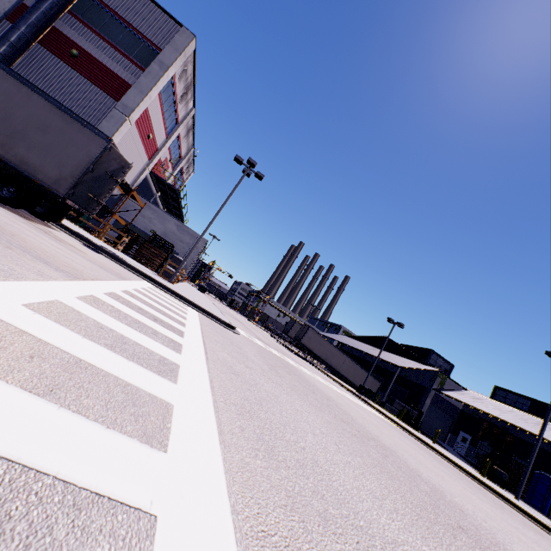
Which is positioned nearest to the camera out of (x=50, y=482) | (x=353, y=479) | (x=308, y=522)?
(x=50, y=482)

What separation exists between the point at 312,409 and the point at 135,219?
2399cm

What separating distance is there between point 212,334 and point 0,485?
8.22m

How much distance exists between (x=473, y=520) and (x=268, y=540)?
6965mm

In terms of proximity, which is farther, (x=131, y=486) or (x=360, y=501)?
(x=360, y=501)

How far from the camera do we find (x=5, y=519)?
1.08 metres

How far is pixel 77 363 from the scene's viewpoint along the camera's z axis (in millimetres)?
2492

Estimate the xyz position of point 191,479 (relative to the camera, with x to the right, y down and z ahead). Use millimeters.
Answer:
(-589, 1429, 1934)

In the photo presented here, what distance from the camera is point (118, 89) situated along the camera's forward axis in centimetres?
1752

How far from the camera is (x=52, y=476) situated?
1.36m

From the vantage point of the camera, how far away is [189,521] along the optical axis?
1.59m

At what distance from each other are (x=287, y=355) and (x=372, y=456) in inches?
785

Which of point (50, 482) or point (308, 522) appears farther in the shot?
point (308, 522)

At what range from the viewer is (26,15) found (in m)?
14.6

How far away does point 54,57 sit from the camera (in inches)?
651

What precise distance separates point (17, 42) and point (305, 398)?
22519 millimetres

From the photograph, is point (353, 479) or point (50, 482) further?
point (353, 479)

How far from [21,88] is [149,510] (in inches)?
544

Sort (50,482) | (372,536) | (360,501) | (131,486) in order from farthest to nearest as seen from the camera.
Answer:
(360,501)
(372,536)
(131,486)
(50,482)

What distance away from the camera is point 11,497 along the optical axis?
3.84 ft

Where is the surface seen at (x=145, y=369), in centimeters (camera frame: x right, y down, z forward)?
(-153, 112, 326)

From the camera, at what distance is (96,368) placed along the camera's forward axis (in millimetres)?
2605

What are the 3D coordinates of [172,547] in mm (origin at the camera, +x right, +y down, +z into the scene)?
(-514, 1361, 1376)
